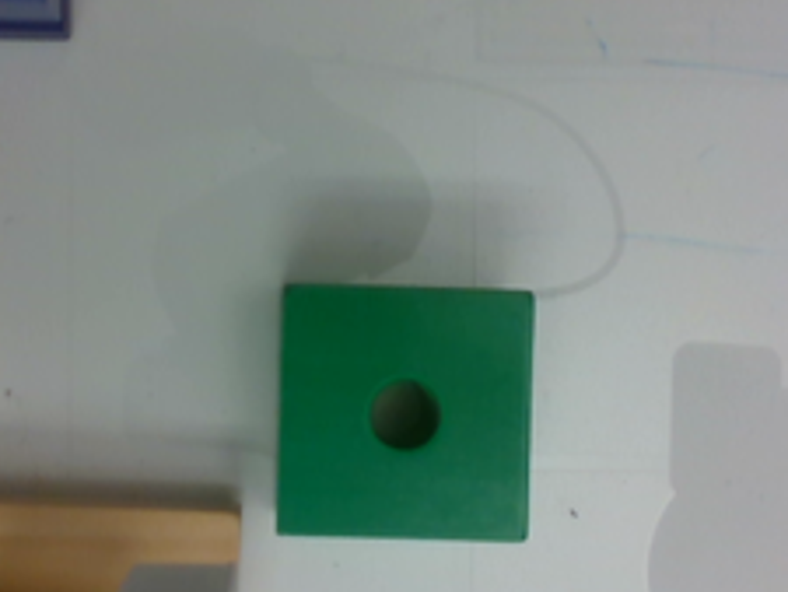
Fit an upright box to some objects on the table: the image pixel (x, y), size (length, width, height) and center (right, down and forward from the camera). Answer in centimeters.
green block: [408, 411]; [5.8, 5.8, 3.2]; [0.1, 2.8, 26.8] cm

